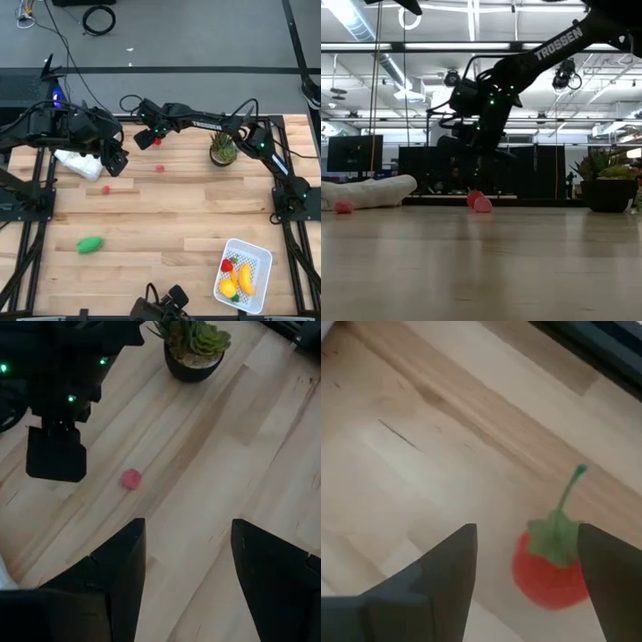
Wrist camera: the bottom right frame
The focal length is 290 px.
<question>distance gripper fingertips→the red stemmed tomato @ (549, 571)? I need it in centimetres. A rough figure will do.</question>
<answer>About 2 centimetres</answer>
